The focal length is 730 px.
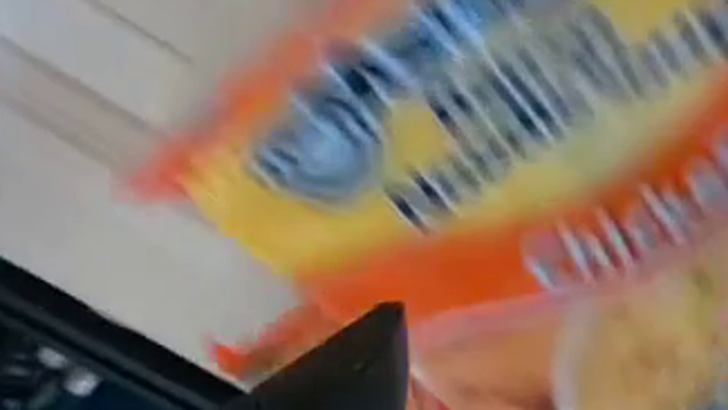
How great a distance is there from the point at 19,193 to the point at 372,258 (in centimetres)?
16.3

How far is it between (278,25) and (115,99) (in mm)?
61

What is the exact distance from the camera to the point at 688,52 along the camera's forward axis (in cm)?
10.1

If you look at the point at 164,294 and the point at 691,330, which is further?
the point at 164,294

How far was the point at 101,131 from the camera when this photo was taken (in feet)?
0.737

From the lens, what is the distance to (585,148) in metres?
0.114

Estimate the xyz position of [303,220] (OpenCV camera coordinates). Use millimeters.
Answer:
(-10, 3, 135)

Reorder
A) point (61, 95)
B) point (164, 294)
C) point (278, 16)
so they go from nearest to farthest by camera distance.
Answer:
point (278, 16), point (61, 95), point (164, 294)

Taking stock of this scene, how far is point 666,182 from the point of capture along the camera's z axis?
0.112 metres

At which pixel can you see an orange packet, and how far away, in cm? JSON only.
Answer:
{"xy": [637, 191], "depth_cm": 11.4}

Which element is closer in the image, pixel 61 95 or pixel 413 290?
pixel 413 290

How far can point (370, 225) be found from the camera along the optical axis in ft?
0.437

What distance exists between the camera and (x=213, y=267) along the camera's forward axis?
0.789ft

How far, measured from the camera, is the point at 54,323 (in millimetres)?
285

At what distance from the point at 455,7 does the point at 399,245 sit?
4.5 cm

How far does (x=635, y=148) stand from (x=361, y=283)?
0.187 feet

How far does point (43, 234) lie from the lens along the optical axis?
0.265 m

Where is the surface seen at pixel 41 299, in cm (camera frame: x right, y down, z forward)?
(-11.2, 3.3, 28.3)
